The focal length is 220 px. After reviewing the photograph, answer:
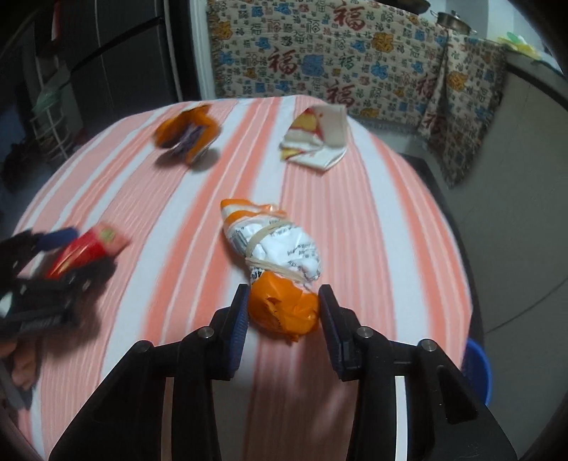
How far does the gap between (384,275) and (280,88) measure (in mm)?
882

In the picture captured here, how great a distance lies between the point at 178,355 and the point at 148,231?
145 mm

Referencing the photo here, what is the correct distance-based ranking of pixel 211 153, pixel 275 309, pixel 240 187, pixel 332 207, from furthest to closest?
1. pixel 211 153
2. pixel 240 187
3. pixel 332 207
4. pixel 275 309

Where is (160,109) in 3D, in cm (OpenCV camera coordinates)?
(-26.8, -27.6, 37.2)

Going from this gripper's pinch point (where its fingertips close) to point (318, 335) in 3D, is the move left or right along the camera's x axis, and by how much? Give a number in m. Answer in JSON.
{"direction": "right", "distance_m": 0.020}

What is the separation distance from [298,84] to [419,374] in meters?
0.939

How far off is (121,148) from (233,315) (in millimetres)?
364

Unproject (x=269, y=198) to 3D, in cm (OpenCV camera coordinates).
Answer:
(-1.1, -3.1, 19.1)

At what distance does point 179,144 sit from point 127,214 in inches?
3.74

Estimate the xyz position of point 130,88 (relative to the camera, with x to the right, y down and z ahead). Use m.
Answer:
(-0.747, -0.719, 0.698)

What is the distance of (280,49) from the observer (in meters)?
0.613

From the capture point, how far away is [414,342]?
0.354ft

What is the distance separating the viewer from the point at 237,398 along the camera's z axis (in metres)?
0.096

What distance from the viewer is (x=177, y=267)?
149mm

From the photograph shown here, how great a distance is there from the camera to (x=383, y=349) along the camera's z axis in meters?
0.063

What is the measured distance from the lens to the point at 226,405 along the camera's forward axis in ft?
0.303

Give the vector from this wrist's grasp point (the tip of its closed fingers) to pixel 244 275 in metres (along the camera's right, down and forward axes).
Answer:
(-0.026, -0.009, 0.017)

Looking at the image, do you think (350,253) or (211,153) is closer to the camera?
(350,253)

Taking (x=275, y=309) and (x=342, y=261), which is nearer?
(x=275, y=309)

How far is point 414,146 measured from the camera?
85.5 cm

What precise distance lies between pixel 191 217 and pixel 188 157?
0.262 feet

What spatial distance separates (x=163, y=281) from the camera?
0.141 m

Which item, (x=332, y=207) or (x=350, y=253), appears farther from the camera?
(x=332, y=207)

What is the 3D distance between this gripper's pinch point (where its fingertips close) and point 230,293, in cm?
3.6

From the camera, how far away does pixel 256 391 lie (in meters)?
0.099

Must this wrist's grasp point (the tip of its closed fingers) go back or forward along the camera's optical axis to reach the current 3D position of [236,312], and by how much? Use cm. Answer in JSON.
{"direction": "back", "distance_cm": 4.1}

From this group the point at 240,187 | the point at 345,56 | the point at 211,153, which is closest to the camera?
the point at 240,187
